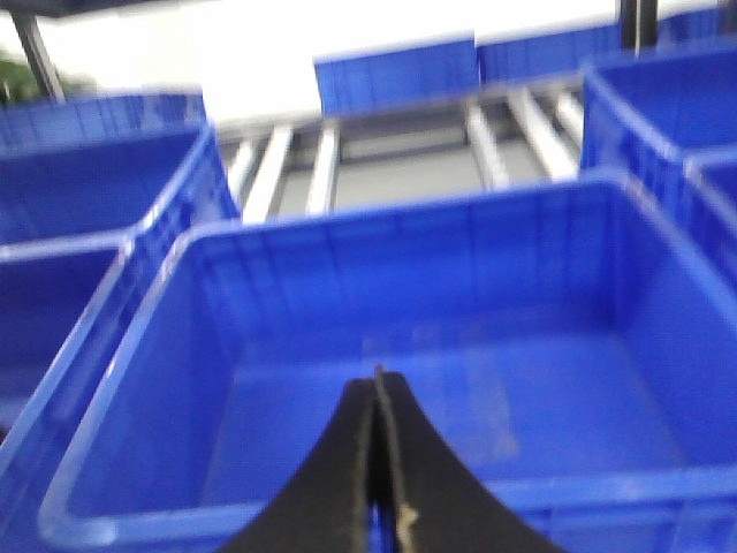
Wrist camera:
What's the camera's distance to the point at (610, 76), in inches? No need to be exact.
31 inches
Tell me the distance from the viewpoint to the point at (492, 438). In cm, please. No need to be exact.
51 centimeters
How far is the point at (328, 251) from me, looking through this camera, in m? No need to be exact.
0.57 meters
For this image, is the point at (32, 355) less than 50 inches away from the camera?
yes
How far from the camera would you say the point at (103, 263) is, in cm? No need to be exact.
58 centimeters
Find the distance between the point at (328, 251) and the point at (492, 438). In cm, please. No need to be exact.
23 centimeters
